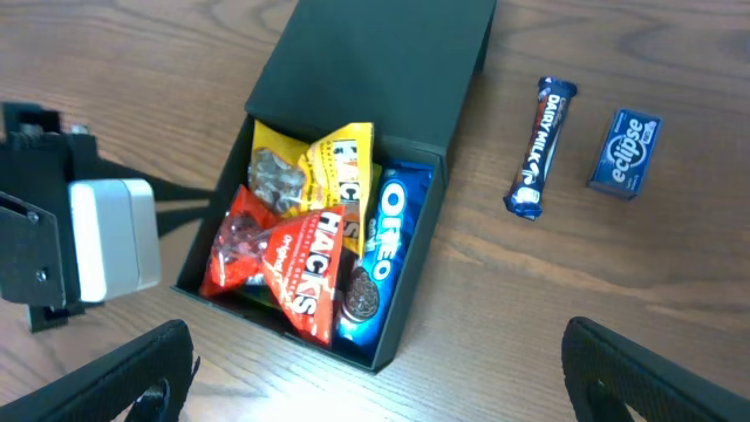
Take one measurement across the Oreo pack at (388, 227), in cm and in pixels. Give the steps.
Real span ~ 16.7 cm
Opposite edges: (350, 346), (410, 162)
Span in the image = sqrt((410 - 350)**2 + (346 - 162)**2) = 194 px
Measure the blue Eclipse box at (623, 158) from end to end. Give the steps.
Real span ~ 8.0 cm
Opposite edges: (612, 194), (639, 113)
Span in the image = sqrt((639 - 612)**2 + (194 - 113)**2) = 85 px
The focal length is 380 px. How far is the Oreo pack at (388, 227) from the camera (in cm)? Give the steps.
Depth = focal length * real span / span in the image = 380 * 16.7 / 194 = 32.7 cm
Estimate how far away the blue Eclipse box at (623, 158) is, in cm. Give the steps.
Depth = focal length * real span / span in the image = 380 * 8.0 / 85 = 35.8 cm
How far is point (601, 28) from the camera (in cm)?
39.8
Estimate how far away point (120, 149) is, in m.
0.498
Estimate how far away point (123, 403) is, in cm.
7.3
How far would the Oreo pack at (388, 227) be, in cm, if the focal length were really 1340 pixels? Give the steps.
Depth = focal length * real span / span in the image = 1340 * 16.7 / 194 = 115.4 cm
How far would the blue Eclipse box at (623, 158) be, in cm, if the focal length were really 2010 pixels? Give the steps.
Depth = focal length * real span / span in the image = 2010 * 8.0 / 85 = 189.2 cm
